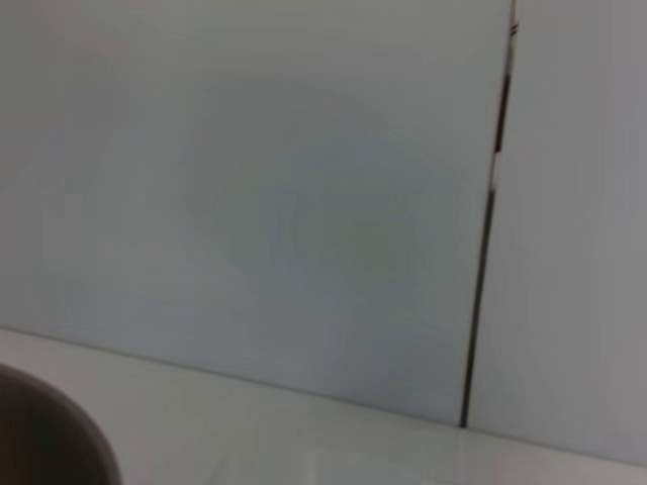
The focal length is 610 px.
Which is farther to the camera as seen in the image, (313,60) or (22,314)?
(22,314)

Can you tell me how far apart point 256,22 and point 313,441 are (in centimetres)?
23.2

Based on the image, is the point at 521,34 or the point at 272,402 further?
the point at 272,402

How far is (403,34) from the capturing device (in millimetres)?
315

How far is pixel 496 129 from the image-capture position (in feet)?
1.02

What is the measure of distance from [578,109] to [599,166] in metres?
0.03

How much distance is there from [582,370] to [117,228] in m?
0.29

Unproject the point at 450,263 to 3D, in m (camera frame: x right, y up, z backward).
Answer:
(0.066, -0.011, -0.334)

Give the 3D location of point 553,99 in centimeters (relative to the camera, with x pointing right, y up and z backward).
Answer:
(10.8, 7.0, -30.0)

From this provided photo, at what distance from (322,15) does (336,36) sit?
1.3 centimetres

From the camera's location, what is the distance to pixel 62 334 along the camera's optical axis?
43.7 cm

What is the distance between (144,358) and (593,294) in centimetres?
28.5

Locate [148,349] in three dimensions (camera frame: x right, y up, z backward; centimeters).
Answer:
(-12.3, -7.1, -41.5)

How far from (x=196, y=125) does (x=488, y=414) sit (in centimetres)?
23.8

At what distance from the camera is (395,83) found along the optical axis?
0.32 m

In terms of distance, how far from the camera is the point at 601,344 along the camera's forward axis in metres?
0.32

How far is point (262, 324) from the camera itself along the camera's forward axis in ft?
1.25

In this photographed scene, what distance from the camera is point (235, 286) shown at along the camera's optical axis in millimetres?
381

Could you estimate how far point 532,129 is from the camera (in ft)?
1.00

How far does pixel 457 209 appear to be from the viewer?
0.33 metres

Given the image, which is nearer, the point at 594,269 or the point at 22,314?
the point at 594,269
